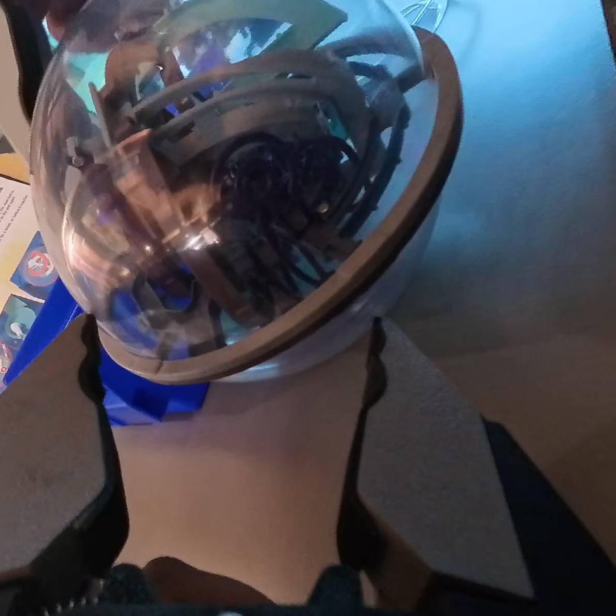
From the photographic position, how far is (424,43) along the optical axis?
13.8cm

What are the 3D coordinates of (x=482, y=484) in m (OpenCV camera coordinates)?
(0.030, 0.032, 0.077)

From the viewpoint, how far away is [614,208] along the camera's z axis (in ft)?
0.52

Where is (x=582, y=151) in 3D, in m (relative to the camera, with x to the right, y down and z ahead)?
(0.096, -0.055, 0.179)

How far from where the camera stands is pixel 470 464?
3.19 inches

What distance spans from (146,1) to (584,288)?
154mm

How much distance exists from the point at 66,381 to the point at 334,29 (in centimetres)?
11.2

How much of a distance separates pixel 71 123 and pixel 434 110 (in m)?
0.10

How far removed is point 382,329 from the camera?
4.90 inches

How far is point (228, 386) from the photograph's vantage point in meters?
0.26

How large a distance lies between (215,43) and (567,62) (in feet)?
0.55

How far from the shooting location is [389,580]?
0.07 meters

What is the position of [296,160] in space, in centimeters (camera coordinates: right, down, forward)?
(-0.5, -3.7, 11.1)

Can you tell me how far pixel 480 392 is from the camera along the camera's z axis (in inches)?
5.93

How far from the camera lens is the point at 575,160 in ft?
0.59

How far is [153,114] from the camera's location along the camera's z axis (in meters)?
0.11

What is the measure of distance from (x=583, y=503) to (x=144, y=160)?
0.474 ft

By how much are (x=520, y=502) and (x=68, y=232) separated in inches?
5.13
